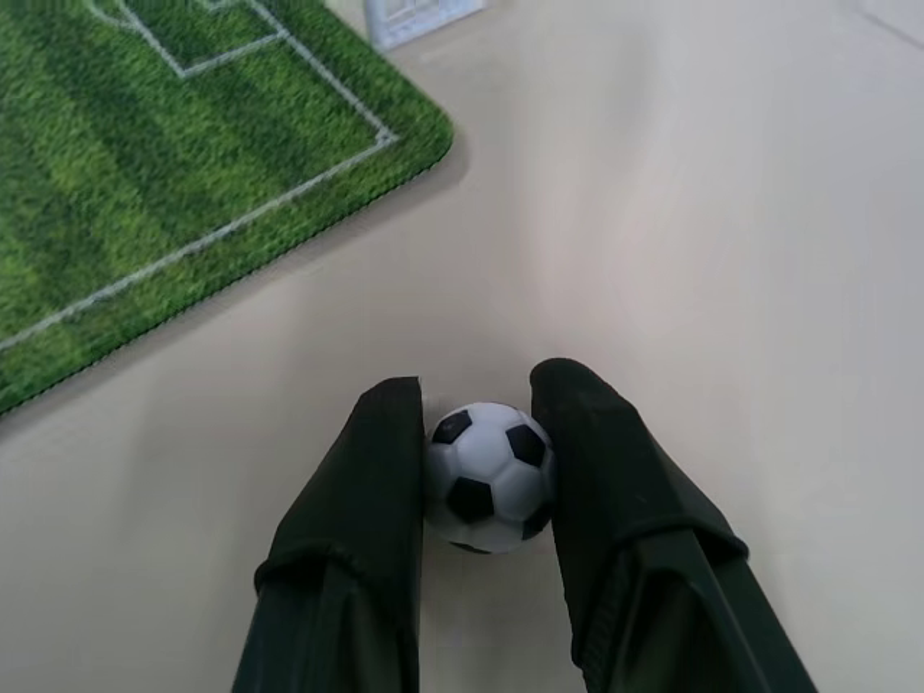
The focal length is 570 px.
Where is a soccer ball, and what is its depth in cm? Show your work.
Pixel: (491, 475)
Endpoints: (488, 552), (492, 403)
Size in pixels = sqrt((492 - 488)**2 + (552 - 403)**2) = 149 px
Physical size ~ 2.1 cm
Depth = focal length * physical size / size in pixels = 570 * 2.1 / 149 = 8.0 cm
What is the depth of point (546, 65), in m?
0.14
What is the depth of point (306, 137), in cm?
12.6
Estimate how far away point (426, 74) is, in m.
0.14
